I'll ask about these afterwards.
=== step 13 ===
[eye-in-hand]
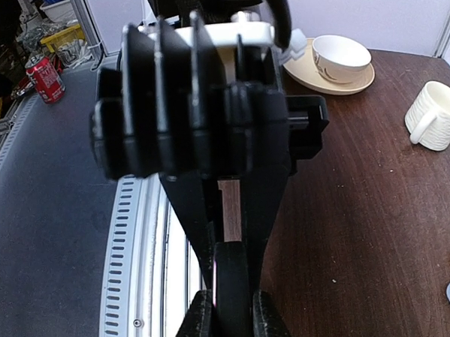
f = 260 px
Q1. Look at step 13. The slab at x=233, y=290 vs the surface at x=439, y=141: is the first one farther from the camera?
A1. No

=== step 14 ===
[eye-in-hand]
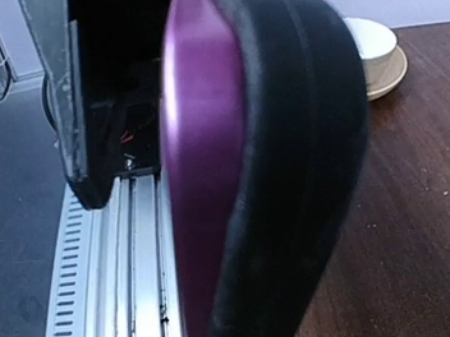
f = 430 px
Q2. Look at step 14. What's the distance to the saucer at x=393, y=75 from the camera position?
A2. 0.538 meters from the camera.

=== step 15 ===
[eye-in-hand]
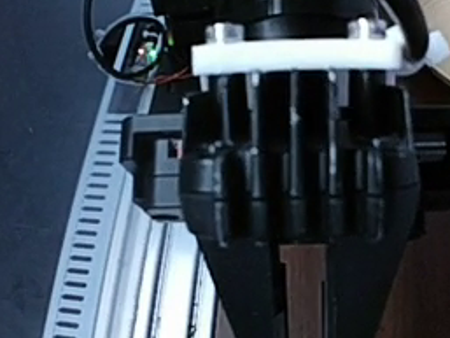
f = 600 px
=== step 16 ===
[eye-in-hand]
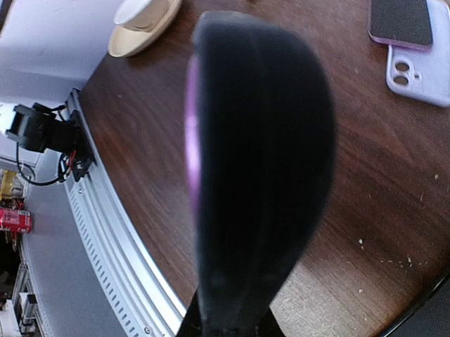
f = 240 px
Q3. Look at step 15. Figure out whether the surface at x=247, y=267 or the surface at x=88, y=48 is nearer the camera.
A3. The closer one is the surface at x=247, y=267.

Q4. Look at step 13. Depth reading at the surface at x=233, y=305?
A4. It's 0.080 meters away.

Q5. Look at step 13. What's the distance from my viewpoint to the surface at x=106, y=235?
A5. Somewhere near 0.315 meters.

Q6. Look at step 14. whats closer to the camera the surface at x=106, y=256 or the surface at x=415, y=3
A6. The nearer one is the surface at x=106, y=256.

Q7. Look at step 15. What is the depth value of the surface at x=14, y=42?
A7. 0.597 meters.

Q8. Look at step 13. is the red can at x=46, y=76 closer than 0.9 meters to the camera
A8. Yes

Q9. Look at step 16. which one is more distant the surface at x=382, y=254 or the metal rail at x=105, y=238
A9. That's the metal rail at x=105, y=238.

